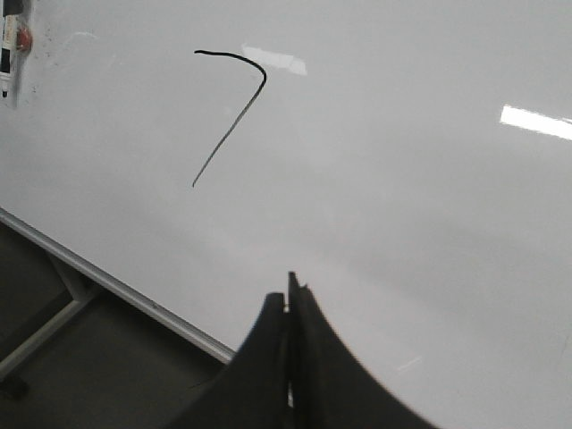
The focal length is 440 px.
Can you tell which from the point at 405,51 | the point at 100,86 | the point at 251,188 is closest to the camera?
the point at 405,51

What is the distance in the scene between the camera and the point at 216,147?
1.429 feet

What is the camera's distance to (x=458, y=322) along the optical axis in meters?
0.340

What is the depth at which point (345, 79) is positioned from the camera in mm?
365

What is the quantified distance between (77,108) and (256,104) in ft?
0.808

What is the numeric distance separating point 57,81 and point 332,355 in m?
0.556

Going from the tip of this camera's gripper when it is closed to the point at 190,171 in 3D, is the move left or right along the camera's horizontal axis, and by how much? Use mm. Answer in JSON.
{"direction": "left", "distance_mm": 98}

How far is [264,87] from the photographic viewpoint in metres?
0.402

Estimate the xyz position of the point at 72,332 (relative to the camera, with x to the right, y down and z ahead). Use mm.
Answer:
(-606, 368, 1278)

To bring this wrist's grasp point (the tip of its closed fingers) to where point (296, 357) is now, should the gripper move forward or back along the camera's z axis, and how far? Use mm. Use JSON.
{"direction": "back", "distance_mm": 29}

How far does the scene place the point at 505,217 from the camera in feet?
1.040

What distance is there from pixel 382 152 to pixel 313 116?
69 mm

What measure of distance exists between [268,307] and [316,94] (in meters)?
0.302

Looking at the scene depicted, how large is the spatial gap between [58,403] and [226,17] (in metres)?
1.125

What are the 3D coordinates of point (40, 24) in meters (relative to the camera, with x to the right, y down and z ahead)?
(-0.290, -0.214, 0.530)

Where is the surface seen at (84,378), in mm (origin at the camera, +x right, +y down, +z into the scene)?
(-528, 463, 1181)

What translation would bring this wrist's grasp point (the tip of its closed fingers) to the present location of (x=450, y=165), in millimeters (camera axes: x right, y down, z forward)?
(122, -61, 215)

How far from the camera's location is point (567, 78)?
0.291 m

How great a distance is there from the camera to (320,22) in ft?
1.214

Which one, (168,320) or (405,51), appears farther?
(168,320)

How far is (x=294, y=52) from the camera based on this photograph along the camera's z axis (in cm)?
38.5

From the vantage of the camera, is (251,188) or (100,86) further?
(100,86)

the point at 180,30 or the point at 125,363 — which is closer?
the point at 180,30

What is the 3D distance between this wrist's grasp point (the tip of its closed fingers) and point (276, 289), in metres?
0.307

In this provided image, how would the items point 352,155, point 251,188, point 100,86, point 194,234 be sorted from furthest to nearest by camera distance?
point 100,86, point 194,234, point 251,188, point 352,155

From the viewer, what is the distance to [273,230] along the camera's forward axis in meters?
0.415

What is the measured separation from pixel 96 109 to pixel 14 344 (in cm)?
93.6
